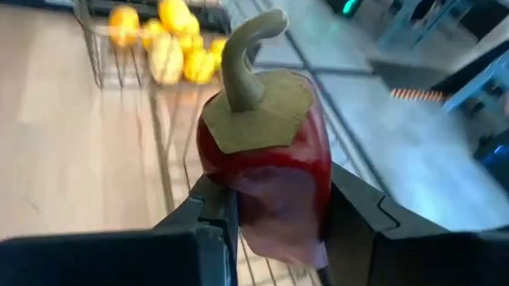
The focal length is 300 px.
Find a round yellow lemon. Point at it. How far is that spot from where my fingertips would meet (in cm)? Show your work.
Where the fingertips would meet: pixel (275, 175), depth: about 10.9 cm
Round yellow lemon: pixel (124, 17), depth: about 50.1 cm
Ahead = object depth - fingertip depth = 50.1 - 10.9 = 39.2 cm
Right of the fingertips: about -21.7 cm
Down from the fingertips: about -19.9 cm
Total distance = sqrt(ahead^2 + right^2 + down^2) = sqrt(39.2^2 + (-21.7)^2 + (-19.9)^2) = 49.0 cm
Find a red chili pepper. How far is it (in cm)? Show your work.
Position in the image: (262, 142)
Edges: (200, 156), (326, 133)
Size in pixels = sqrt((326 - 200)^2 + (156 - 133)^2) = 128 px
Real size: about 3.5 cm
Depth = focal length * real size / size in pixels = 300 * 3.5 / 128 = 8.2 cm
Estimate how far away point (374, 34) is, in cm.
328.0
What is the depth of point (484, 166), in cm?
224.3
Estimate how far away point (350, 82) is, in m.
2.400
